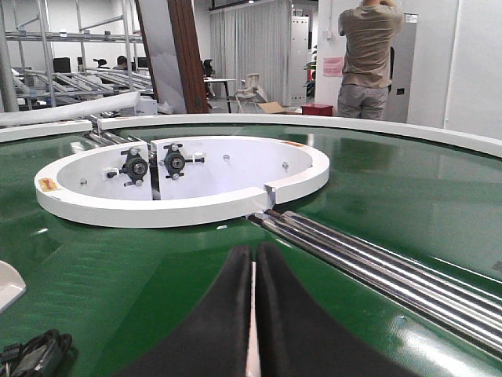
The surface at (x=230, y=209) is 25 mm above the table.
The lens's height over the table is 264 mm.
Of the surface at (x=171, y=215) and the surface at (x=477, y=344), the surface at (x=171, y=215) is higher.
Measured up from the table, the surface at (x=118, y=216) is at 25 mm.
